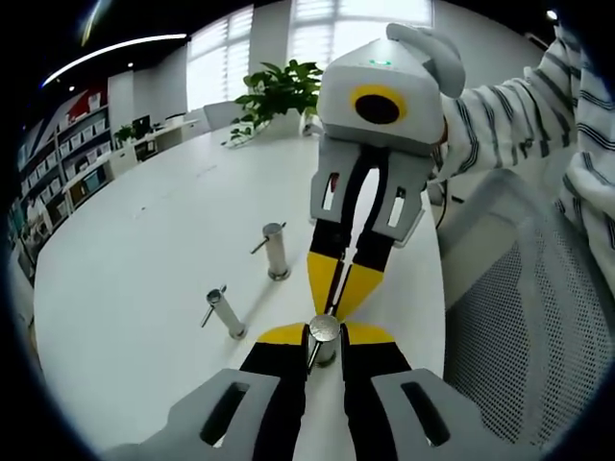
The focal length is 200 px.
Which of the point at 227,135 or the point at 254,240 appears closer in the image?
the point at 254,240

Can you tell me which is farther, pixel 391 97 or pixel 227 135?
pixel 227 135

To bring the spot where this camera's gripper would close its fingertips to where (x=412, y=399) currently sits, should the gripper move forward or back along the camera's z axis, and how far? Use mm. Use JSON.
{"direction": "back", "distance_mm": 72}

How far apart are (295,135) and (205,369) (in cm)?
86.8

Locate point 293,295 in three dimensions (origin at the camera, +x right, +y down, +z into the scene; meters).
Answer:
(-0.030, 0.063, 0.208)

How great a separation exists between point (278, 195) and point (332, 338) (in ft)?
1.008

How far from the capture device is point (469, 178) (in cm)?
200.8

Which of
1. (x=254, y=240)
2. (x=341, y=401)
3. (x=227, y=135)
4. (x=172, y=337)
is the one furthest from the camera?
(x=227, y=135)

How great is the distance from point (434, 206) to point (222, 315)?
1.289m

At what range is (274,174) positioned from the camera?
1.494 ft

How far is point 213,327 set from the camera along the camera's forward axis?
0.168 m

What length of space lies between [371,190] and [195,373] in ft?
1.373

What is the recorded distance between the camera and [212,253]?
247 millimetres

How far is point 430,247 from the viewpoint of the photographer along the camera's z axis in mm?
279

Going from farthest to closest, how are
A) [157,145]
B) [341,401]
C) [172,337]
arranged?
[157,145], [172,337], [341,401]

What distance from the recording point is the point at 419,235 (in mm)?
300

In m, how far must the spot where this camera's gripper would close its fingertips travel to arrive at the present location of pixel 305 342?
0.028

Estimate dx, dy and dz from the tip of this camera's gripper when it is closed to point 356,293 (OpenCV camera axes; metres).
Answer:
(0.019, -0.022, 0.008)

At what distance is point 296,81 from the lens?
670mm

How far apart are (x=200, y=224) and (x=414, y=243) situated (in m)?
0.341

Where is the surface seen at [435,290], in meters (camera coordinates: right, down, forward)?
(0.140, 0.068, 0.217)

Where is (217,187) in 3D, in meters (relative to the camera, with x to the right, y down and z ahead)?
(-0.227, -0.105, 0.397)

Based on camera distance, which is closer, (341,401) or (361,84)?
(361,84)

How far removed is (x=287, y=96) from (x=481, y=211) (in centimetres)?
79.4

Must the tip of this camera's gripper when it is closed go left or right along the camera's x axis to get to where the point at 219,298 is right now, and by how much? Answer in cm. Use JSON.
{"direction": "left", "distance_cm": 7.7}

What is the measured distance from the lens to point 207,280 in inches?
8.30

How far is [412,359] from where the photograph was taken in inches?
6.00
